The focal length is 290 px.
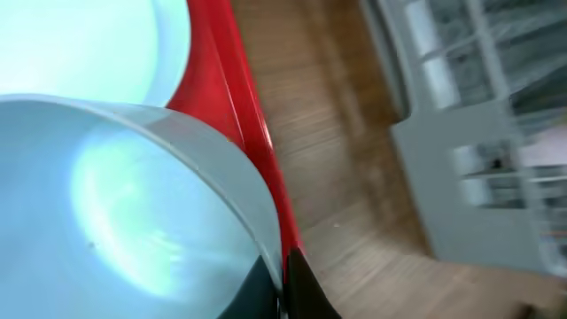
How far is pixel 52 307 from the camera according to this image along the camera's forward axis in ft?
0.370

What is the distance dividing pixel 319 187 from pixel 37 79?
206 mm

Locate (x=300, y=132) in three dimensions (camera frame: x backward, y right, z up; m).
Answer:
(-0.250, 0.014, 0.024)

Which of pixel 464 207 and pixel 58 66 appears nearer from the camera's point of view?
pixel 58 66

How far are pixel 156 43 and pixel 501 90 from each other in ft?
0.843

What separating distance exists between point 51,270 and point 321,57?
247 mm

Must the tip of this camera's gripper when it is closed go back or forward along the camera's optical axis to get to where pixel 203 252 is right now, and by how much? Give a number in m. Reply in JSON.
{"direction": "forward", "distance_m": 0.040}

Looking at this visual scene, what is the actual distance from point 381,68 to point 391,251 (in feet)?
0.628

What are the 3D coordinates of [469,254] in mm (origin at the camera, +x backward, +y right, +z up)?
(-282, 183, -94)

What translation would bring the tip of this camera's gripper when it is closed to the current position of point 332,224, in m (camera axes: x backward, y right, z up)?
(-0.160, 0.044, -0.023)

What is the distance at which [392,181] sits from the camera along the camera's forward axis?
0.299 metres

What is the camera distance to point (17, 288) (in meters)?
0.107

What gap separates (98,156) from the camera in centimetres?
12.1

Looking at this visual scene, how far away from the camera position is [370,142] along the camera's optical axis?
0.950ft

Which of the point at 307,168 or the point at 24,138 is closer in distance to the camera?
the point at 24,138

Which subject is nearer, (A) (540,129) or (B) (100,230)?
(B) (100,230)

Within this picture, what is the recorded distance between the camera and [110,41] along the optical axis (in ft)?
0.592

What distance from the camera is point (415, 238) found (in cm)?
30.6

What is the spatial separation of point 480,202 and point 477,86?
4.14 inches

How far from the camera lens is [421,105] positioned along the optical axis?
0.271m

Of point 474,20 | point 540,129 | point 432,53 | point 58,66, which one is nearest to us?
point 58,66

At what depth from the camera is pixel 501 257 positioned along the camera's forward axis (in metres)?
0.259

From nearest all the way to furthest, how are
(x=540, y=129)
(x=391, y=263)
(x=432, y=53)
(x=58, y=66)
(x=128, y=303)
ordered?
(x=128, y=303)
(x=58, y=66)
(x=432, y=53)
(x=391, y=263)
(x=540, y=129)

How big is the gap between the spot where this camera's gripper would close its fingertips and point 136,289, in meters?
0.080

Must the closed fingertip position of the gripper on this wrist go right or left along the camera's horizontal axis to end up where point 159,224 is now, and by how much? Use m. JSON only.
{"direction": "left", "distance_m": 0.057}

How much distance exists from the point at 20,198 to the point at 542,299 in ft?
2.017

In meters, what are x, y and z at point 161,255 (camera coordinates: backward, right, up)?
(-0.135, -0.058, -0.045)
